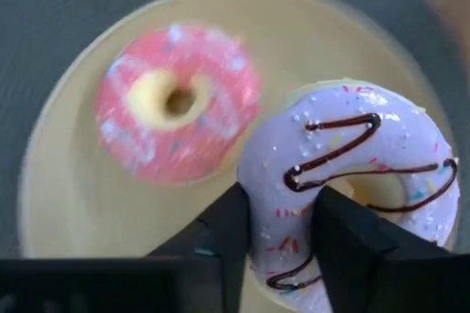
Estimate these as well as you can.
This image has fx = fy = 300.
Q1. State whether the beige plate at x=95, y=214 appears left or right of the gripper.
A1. left

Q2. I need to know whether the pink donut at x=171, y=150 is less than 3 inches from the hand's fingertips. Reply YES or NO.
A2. YES

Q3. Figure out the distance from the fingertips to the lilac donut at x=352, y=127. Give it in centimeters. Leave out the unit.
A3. 3.8

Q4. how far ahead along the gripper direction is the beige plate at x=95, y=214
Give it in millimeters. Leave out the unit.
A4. 33

